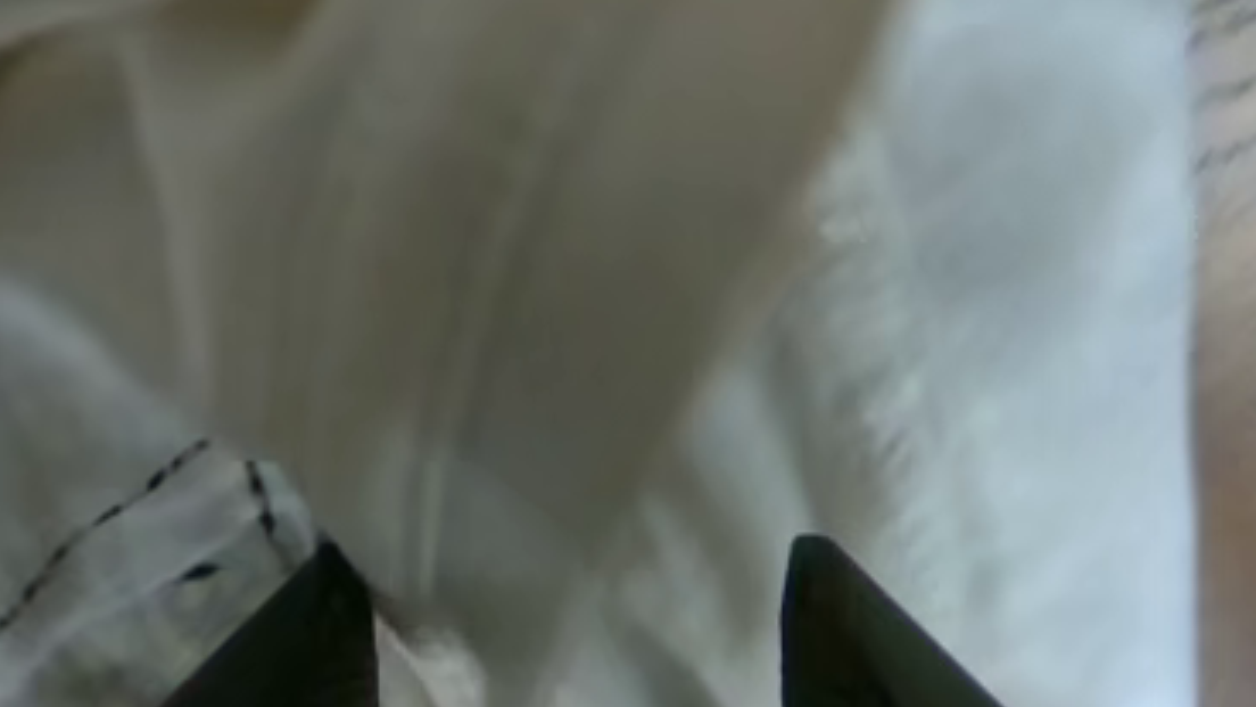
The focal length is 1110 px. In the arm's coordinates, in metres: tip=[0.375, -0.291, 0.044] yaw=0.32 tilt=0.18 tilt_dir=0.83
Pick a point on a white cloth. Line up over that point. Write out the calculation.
White cloth: at (551, 169)
Where the gripper would land: (519, 328)
Error right in the picture ≈ 0.002 m
Error up in the picture ≈ 0.027 m
Picture right, in the arm's axes = (cos(yaw), sin(yaw)) = (cos(0.32), sin(0.32)) = (0.949, 0.315)
Picture up, in the arm's axes = (-sin(yaw), cos(yaw)) = (-0.315, 0.949)
Move = error right × picture right + error up × picture up = 0.002 × (0.949, 0.315) + 0.027 × (-0.315, 0.949) = (-0.007, 0.026) m
Target = tip + move = (0.375, -0.291) + (-0.007, 0.026) = (0.368, -0.265) m
Length of the move = √((-0.007)² + 0.026²) = 0.027 m
Lined up before the move (within 0.02 m)? 0.027 ≥ 0.02, so no
